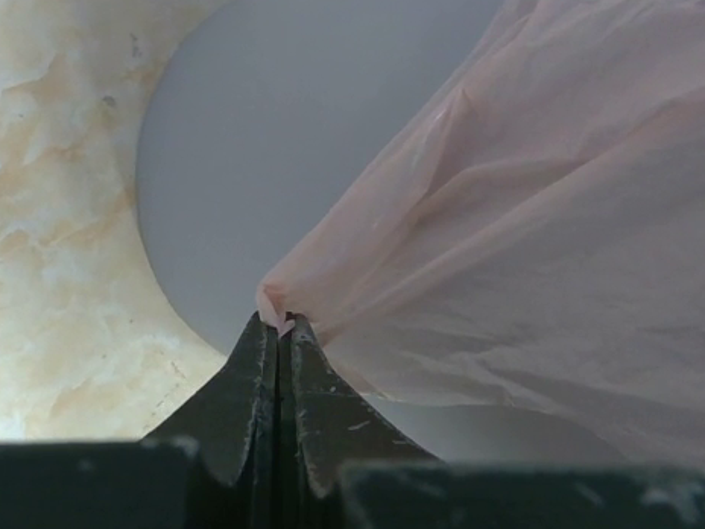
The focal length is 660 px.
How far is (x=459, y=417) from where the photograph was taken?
167 millimetres

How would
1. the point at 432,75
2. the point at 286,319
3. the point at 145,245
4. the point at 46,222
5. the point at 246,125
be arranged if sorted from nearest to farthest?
the point at 286,319, the point at 432,75, the point at 246,125, the point at 46,222, the point at 145,245

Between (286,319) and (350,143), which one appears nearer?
(286,319)

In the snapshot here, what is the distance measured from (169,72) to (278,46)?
6.7 cm

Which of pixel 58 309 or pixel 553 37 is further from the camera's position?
pixel 58 309

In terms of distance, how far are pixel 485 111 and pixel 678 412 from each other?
3.14 inches

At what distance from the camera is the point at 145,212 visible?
27.0cm

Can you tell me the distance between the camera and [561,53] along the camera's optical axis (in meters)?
0.16

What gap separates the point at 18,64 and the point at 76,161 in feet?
0.14

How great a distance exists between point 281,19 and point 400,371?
5.41 inches

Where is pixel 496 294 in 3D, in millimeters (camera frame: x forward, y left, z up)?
(155, -32, -7)

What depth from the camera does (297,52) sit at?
0.722 ft

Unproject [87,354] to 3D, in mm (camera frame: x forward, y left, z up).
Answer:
(268, 112, -38)

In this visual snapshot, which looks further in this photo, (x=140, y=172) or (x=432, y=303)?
(x=140, y=172)

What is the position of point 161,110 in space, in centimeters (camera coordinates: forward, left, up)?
(26.2, 7.9, 6.4)

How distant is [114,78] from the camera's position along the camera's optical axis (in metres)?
0.26

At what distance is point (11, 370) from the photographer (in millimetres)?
247

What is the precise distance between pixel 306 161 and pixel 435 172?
59 mm

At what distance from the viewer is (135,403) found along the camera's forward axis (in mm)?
286

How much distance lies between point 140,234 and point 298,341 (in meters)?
0.18

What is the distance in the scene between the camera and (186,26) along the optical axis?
10.96 inches

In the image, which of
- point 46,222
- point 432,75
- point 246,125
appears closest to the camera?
point 432,75

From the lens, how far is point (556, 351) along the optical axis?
15.2 centimetres
